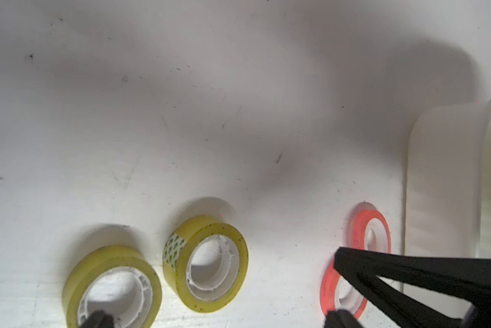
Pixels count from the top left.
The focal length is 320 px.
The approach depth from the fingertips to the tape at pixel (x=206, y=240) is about 7.8 centimeters.
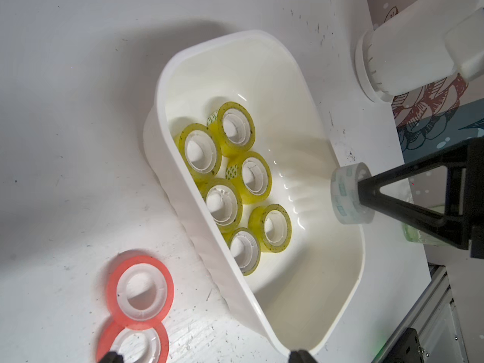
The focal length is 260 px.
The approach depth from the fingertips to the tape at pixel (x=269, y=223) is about 18.8 centimeters.
